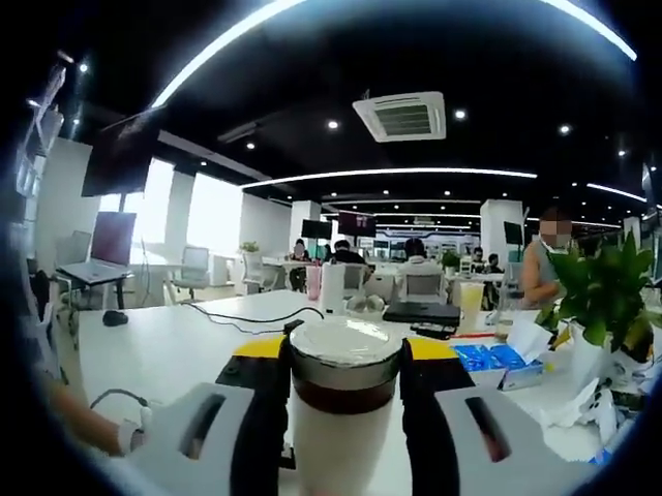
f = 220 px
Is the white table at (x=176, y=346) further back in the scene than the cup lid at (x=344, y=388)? Yes.
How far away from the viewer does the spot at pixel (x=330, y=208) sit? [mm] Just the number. 6329
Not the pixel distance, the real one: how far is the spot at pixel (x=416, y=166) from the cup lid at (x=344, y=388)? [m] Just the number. 4.614
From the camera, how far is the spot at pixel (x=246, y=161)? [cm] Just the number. 425.8
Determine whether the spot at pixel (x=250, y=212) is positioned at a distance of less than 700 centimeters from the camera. Yes.
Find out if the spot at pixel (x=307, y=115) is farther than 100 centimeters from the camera Yes.
